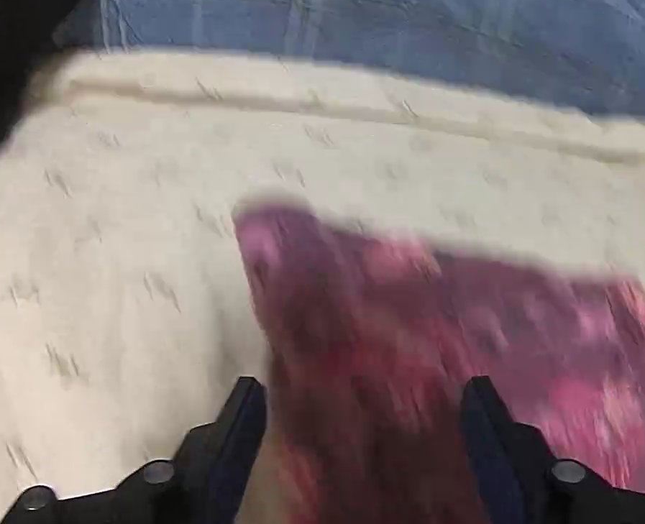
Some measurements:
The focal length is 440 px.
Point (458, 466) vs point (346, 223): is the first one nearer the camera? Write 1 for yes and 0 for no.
1
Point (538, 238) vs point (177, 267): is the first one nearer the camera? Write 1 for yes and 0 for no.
0
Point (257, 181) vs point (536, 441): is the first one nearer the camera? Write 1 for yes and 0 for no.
0
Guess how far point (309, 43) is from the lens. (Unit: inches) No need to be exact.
11
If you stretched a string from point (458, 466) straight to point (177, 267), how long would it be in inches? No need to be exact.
6
